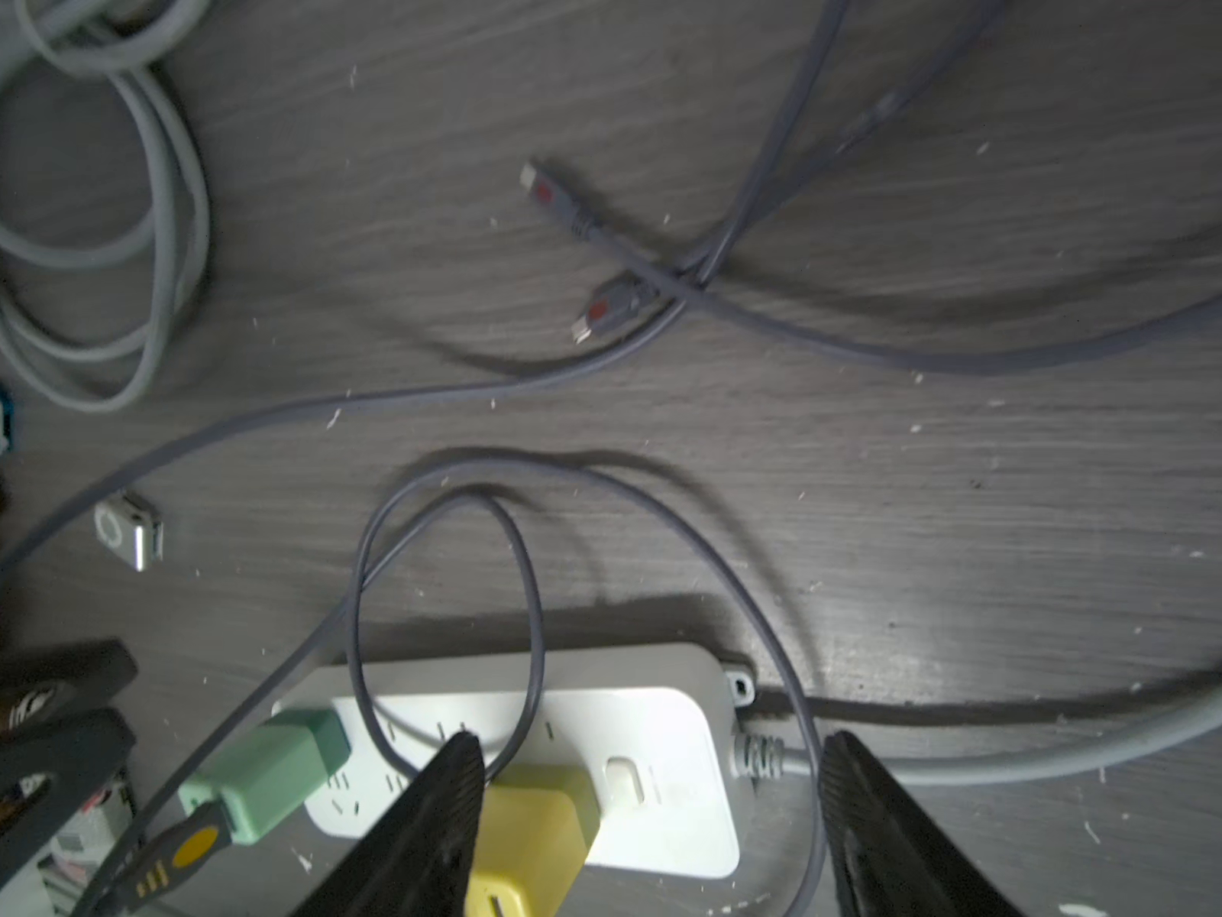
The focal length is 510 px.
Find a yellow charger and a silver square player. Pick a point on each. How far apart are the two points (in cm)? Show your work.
Yellow charger: at (532, 834), depth ~ 17.2 cm
Silver square player: at (127, 529), depth ~ 28.7 cm
Difference across the image ~ 26.8 cm
Depth difference = 28.7 - 17.2 = 11.5 cm
Distance = sqrt(difference across the image**2 + depth difference**2) = sqrt(26.8**2 + 11.5**2) = 29.2 cm
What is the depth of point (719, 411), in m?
0.174
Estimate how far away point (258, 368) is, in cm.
24.0
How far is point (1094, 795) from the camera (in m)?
0.163
